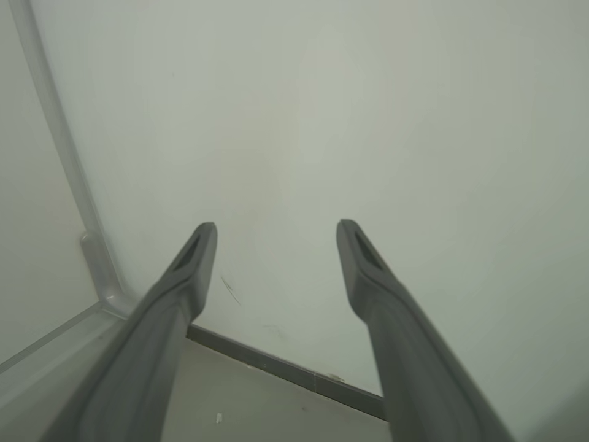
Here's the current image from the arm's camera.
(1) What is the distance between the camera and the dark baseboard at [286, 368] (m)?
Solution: Around 0.542 meters
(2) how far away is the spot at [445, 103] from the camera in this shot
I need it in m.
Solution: Around 0.283 meters
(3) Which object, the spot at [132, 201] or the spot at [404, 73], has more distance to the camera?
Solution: The spot at [132, 201]
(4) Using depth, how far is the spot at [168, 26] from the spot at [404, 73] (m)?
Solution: Around 0.295 meters
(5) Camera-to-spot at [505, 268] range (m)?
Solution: Around 0.321 meters
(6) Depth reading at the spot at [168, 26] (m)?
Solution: Around 0.365 meters
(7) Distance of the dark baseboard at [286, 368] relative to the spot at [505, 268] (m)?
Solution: Around 0.382 meters
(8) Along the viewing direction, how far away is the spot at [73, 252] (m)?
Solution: Around 0.582 meters
